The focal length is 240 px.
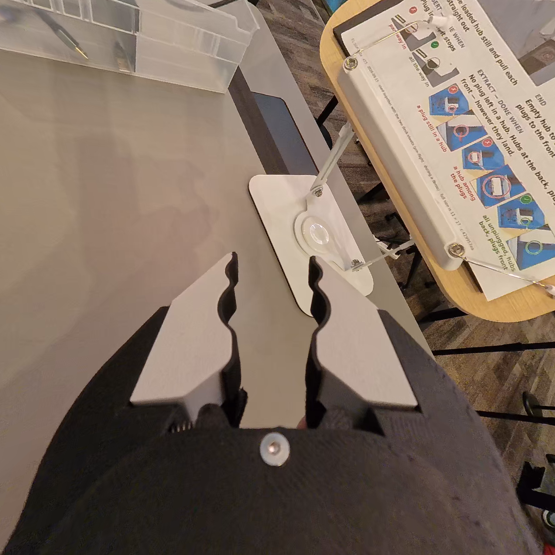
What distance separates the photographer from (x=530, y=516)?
1.640 metres

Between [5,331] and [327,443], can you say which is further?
[5,331]

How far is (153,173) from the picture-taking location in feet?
0.949

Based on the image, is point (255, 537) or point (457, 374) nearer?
point (255, 537)

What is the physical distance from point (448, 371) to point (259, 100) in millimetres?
2066

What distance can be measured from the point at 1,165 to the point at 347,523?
346 mm

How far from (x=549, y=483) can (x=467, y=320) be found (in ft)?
4.260

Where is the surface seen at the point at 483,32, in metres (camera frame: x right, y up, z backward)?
(0.179, 0.212, -0.219)

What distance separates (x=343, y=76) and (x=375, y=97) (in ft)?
0.135

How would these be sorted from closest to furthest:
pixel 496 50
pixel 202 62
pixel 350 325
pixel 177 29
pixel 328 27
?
pixel 350 325 → pixel 496 50 → pixel 328 27 → pixel 177 29 → pixel 202 62

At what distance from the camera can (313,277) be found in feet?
0.422

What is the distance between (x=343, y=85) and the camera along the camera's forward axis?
241mm

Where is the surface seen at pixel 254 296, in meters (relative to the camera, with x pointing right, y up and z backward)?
(-0.028, -0.024, -0.299)

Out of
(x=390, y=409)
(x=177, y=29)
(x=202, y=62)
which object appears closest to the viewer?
(x=390, y=409)

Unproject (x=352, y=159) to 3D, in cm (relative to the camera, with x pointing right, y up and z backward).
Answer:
(63.5, 99.8, -210.9)

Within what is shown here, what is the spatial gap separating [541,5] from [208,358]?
1.220 ft

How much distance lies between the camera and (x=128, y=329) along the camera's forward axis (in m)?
0.222

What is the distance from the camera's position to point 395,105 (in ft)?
0.747

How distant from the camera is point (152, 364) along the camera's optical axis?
0.070 m

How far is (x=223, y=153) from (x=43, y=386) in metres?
0.329

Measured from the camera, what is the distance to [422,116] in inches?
8.78

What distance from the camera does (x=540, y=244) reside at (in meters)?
0.200
